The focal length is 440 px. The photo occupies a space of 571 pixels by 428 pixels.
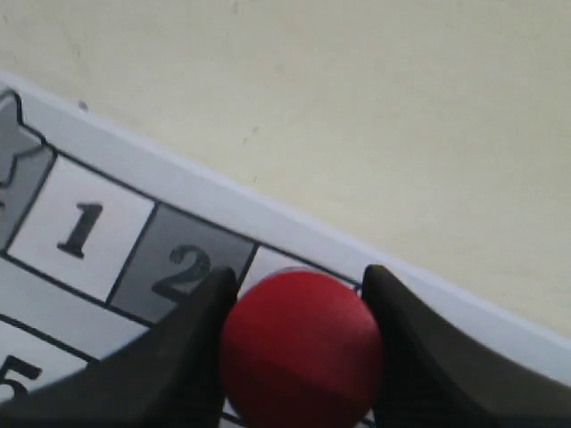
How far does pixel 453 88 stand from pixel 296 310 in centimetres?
14.7

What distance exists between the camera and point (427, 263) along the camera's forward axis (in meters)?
0.190

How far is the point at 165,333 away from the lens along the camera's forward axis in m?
0.080

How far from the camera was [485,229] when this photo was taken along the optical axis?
0.192m

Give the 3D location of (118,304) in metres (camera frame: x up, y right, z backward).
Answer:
(-0.045, -0.069, -0.184)

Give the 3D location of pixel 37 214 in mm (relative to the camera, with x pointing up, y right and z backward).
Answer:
(-8, -104, -187)

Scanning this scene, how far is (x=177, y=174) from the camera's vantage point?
0.625 ft

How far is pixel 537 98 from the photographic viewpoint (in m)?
0.199

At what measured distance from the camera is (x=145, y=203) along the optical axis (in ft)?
0.619

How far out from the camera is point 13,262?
0.606ft

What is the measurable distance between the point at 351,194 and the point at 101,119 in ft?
0.372

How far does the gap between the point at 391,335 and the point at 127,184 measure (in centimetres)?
13.7

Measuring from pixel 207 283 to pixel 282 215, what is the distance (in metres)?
0.090

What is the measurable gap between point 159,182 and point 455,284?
13.4 centimetres

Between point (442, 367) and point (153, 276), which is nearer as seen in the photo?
point (442, 367)

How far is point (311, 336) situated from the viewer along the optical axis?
0.301 ft

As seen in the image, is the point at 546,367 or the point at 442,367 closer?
the point at 442,367

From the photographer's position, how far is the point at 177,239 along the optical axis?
188 millimetres

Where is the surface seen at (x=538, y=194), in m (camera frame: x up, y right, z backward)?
(0.000, 0.111, -0.195)

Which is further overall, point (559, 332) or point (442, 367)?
point (559, 332)

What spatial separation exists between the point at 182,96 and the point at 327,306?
132 mm
